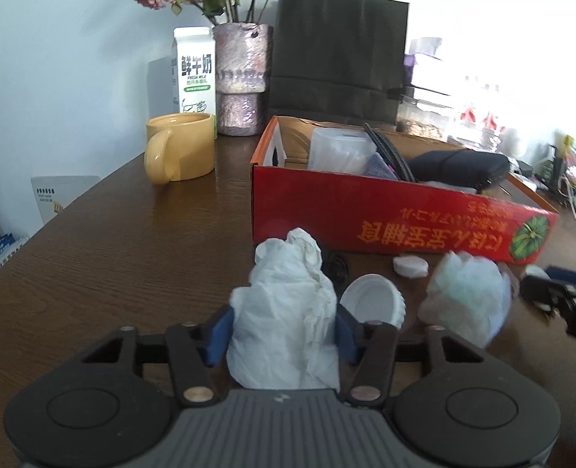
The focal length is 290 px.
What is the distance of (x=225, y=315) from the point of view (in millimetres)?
119

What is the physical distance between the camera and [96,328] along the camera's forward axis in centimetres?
15.0

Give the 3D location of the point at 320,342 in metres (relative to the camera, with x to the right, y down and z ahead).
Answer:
(0.014, 0.047, 0.117)

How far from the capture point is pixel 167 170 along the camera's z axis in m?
0.324

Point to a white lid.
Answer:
(371, 302)

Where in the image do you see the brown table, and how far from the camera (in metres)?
(113, 254), 0.217 metres

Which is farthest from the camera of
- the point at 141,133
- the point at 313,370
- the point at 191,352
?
the point at 141,133

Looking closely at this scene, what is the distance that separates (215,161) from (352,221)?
0.278 m

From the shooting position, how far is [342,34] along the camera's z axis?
43.9cm

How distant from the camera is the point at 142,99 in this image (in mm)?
629

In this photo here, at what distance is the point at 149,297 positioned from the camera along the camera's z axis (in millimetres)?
182

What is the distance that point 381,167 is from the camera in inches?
10.30

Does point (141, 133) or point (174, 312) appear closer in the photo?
point (174, 312)

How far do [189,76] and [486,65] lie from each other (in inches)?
27.21

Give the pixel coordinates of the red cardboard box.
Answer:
(360, 218)

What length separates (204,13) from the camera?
410 mm

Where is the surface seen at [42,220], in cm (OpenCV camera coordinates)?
(-104.5, -6.5, 87.7)

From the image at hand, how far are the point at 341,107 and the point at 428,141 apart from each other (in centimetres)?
19.3

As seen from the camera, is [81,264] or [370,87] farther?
[370,87]

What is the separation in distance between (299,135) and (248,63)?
21.2 centimetres
